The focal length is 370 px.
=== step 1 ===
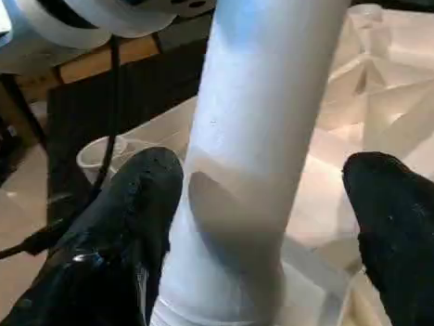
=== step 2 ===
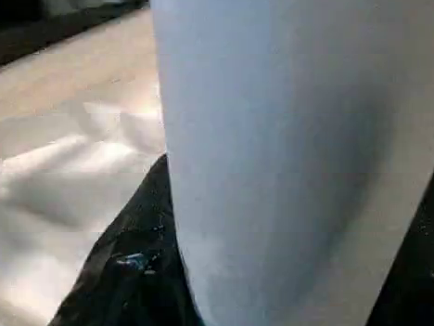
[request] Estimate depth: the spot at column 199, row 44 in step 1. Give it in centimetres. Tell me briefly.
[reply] Maybe 74.9 cm.
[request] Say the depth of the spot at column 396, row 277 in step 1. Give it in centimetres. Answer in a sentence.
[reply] The camera is 7.8 cm from the spot at column 396, row 277 in step 1.
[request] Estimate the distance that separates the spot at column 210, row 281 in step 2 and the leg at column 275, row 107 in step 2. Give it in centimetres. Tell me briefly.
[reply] 3.9 cm
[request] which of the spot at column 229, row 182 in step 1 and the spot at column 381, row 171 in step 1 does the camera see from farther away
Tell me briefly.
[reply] the spot at column 229, row 182 in step 1
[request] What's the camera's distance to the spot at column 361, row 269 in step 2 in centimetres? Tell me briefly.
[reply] Maybe 6.4 cm.
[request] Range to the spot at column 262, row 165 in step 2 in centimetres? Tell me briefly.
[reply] Looks like 5.2 cm.
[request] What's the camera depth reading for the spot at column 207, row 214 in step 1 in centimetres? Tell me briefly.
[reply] Somewhere near 11.5 cm.
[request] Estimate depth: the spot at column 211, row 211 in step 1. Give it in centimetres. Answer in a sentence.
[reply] It's roughly 11.5 cm from the lens.
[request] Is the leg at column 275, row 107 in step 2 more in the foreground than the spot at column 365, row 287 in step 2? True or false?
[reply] true
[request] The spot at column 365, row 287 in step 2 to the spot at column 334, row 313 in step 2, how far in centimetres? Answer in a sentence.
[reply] My estimate is 0.8 cm.
